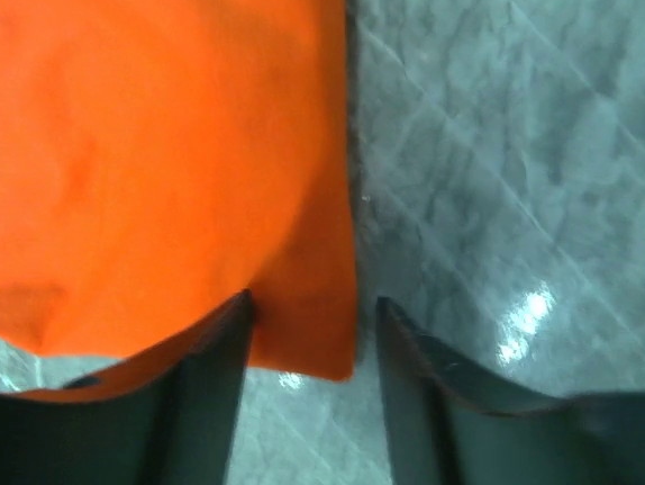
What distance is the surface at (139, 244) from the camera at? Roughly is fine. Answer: 16 cm
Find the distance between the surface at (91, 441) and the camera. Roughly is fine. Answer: 5 cm
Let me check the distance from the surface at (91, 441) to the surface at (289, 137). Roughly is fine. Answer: 10 cm
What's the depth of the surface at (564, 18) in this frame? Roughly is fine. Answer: 13 cm
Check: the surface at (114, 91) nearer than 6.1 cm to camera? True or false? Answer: false
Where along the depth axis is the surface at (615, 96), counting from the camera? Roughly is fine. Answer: 12 cm
